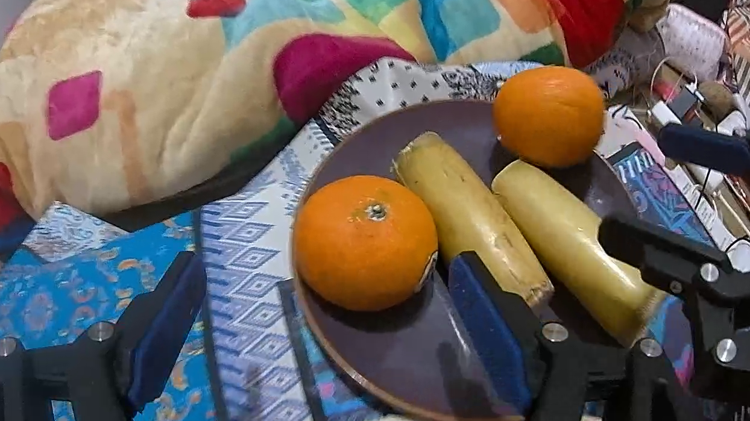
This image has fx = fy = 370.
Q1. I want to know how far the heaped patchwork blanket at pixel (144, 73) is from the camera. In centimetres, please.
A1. It's about 38.7 cm away.

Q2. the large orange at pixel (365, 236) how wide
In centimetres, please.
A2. 6.0 cm wide.

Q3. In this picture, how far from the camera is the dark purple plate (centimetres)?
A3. Maybe 14.5 cm.

